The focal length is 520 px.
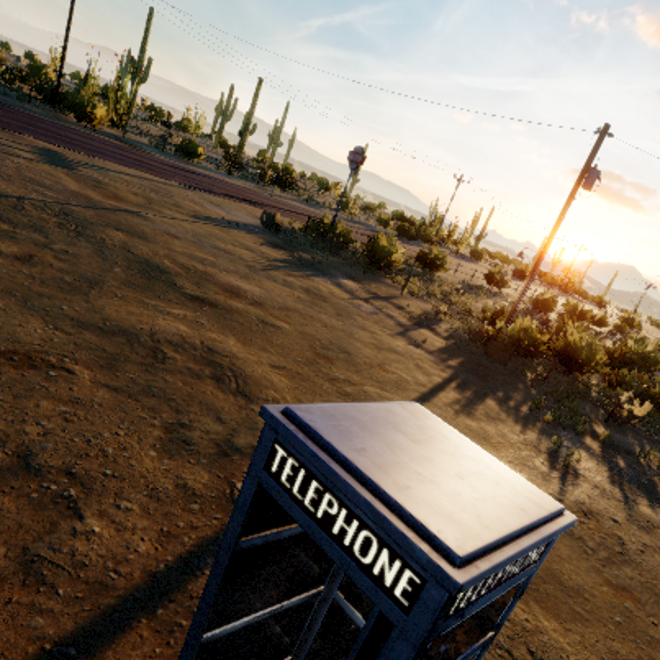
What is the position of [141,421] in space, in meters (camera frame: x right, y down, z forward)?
(-2.31, 1.18, 6.71)

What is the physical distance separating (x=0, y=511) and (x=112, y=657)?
1773mm

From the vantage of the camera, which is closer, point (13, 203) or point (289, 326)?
point (289, 326)

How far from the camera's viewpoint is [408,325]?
17697 millimetres

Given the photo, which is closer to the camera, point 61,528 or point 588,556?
point 61,528

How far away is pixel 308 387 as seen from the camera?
9.64 meters

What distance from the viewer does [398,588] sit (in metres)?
1.57

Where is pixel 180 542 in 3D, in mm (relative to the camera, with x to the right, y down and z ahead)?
(-1406, 2045, 4938)

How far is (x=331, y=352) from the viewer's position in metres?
12.0

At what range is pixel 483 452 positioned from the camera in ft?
7.76

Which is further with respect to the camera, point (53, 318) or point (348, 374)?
point (348, 374)

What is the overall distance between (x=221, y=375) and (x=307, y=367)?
222cm

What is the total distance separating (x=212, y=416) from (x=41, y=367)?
217cm

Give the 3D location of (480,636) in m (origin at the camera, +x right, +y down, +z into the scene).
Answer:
(0.67, 1.35, 2.10)

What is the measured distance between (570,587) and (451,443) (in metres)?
5.76

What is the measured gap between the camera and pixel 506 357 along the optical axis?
56.9 ft

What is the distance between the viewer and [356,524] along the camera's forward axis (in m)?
1.72

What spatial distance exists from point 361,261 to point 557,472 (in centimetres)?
1580

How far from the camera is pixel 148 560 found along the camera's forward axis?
15.2ft

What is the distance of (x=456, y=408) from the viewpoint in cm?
1154

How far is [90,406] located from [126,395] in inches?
24.6

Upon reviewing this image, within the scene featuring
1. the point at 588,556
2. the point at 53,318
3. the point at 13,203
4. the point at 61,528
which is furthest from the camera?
the point at 13,203

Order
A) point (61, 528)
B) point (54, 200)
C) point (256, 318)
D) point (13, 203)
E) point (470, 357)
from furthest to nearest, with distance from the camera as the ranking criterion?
point (470, 357), point (54, 200), point (13, 203), point (256, 318), point (61, 528)
